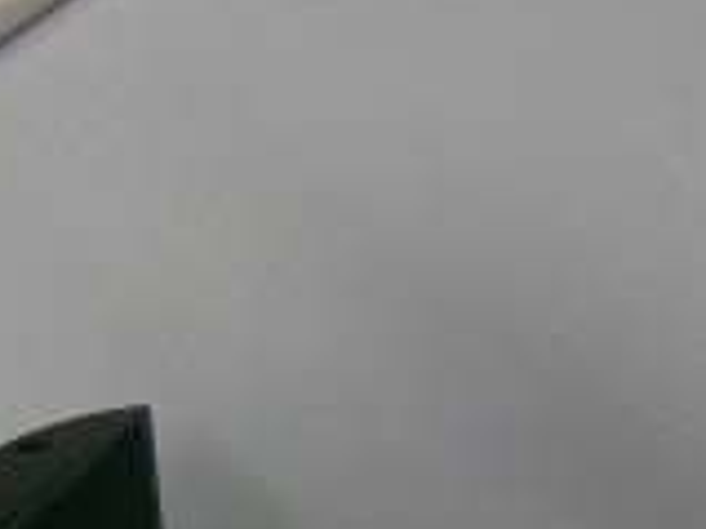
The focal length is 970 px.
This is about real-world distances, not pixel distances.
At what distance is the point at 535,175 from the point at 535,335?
0.075 feet

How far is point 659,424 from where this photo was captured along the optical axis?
0.101 m

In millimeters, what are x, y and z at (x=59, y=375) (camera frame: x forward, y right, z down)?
(116, -32, 13)

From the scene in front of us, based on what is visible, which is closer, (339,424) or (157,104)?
(339,424)

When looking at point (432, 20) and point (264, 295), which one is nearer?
point (264, 295)

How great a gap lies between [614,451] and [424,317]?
2.7 cm

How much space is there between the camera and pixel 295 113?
0.436 ft

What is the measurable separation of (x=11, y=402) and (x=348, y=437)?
0.038m

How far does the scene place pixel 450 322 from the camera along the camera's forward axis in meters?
0.112

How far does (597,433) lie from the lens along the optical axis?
0.102 m

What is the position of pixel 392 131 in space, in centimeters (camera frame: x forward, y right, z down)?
(12.9, 0.6, -1.7)

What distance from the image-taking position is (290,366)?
11.2 cm

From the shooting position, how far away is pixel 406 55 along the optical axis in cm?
13.6

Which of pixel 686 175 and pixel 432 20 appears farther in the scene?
pixel 432 20

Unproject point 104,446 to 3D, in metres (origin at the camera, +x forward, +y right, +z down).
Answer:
(0.073, -0.018, 0.013)

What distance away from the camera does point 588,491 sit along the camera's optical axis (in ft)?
0.322

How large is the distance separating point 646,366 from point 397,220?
3.6cm

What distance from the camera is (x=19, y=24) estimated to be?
0.482ft

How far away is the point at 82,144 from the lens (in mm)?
135

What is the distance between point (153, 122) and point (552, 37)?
5.4 centimetres

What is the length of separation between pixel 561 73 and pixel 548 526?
63 millimetres
